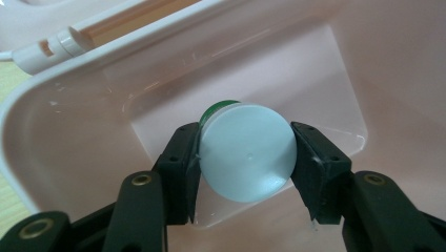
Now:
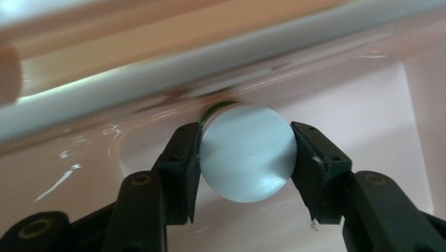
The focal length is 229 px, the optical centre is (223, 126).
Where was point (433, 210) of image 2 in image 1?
[368, 132]
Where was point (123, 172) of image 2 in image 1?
[135, 132]
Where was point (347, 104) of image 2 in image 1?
[291, 60]
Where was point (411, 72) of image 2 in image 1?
[336, 30]
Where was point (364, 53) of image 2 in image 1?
[298, 19]
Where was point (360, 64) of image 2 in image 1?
[296, 28]
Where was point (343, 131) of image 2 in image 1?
[291, 81]
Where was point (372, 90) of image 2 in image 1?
[309, 47]
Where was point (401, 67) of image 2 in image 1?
[328, 27]
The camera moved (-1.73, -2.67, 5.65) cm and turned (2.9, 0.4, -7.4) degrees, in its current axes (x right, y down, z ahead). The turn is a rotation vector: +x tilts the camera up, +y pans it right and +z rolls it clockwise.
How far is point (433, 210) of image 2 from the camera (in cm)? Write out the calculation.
Match in image 1: (368, 132)
Lens distortion: small
With the camera's turn undone = (368, 132) rotated by (-2.9, -0.4, 7.4) degrees = (364, 162)
Shift in x = 364 - 433 = -69 px
Pixels from centre = 364 - 223 = 141 px
Depth = (focal length * move right - pixels from centre * move ahead) / shift = (229 * (-1.73) - 141 * 5.65) / (-69) = (-396.17 - 796.65) / (-69) = -1192.82 / (-69) = 17.3 cm
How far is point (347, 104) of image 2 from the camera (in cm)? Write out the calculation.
Match in image 1: (291, 60)
Lens distortion: small
With the camera's turn undone = (291, 60) rotated by (-2.9, -0.4, 7.4) degrees = (296, 81)
Shift in x = 296 - 347 = -51 px
Pixels from centre = 296 - 223 = 73 px
Depth = (focal length * move right - pixels from centre * move ahead) / shift = (229 * (-1.73) - 73 * 5.65) / (-51) = (-396.17 - 412.45) / (-51) = -808.62 / (-51) = 15.9 cm
